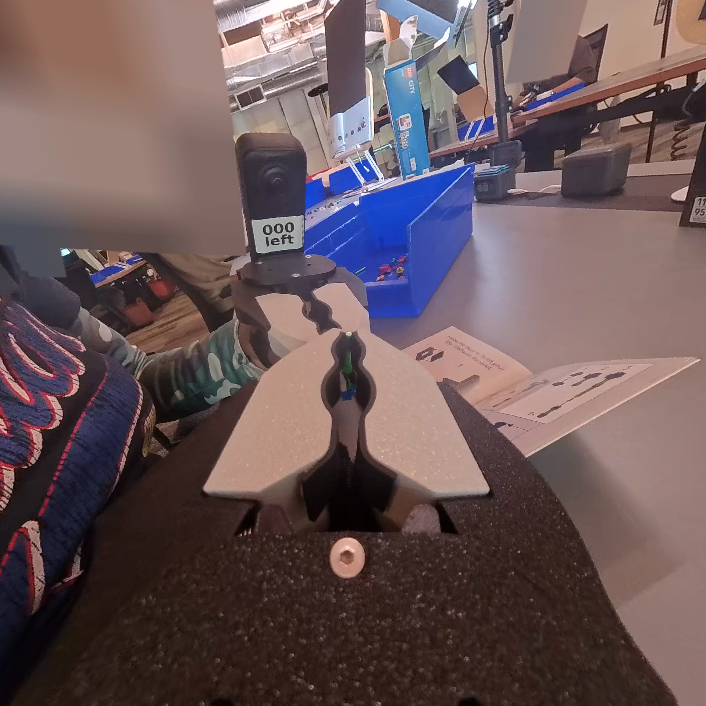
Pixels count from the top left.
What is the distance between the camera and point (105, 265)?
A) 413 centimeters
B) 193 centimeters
A
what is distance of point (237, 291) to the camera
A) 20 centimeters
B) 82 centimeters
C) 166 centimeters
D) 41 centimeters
A
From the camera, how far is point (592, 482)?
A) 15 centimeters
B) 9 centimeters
A
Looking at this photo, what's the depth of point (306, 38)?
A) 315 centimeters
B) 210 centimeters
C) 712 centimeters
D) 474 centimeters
D
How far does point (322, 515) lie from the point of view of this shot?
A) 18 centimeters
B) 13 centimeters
A
